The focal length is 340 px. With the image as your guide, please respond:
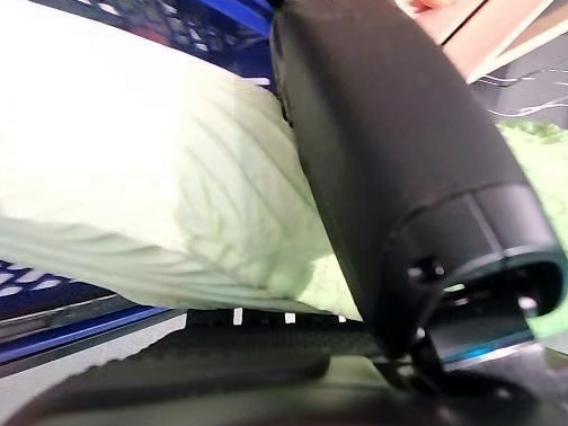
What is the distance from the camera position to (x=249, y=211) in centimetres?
9.1

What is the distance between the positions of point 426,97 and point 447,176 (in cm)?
1.6

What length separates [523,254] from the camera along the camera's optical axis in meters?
0.046

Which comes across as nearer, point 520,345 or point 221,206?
point 520,345

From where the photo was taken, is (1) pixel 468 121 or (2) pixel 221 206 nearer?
(1) pixel 468 121

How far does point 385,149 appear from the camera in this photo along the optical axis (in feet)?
0.181

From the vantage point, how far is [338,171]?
62mm

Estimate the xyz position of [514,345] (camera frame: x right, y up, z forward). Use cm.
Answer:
(3.6, -2.1, 5.2)

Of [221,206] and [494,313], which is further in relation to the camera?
[221,206]

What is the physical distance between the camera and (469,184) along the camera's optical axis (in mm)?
49

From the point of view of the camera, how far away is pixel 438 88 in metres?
0.058

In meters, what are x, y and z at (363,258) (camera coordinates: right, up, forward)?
(0.013, -0.008, 0.057)

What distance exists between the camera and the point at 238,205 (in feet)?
0.299

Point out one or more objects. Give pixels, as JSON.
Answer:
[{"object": "cabbage", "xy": [115, 191]}]

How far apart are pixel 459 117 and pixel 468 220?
0.059 feet

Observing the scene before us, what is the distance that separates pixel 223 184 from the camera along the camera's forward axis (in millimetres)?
92

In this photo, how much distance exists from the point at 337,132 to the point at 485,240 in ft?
0.100
